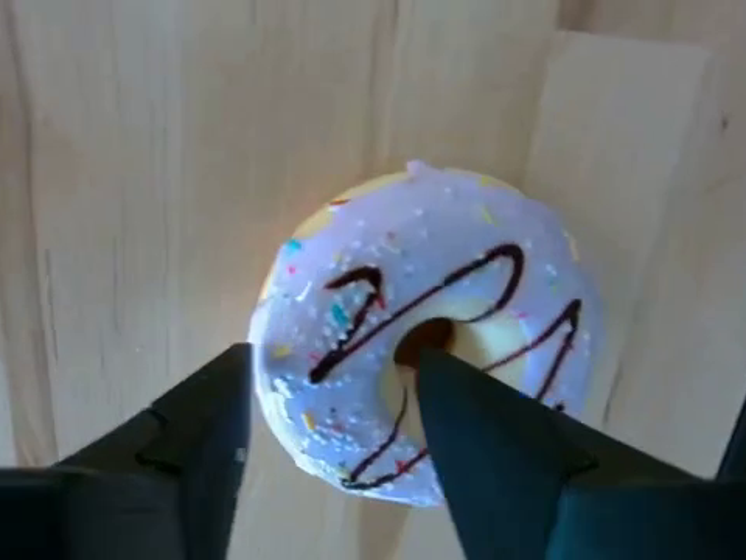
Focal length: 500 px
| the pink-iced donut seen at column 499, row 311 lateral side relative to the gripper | right |
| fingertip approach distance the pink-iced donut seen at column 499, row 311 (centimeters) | 0.7 |
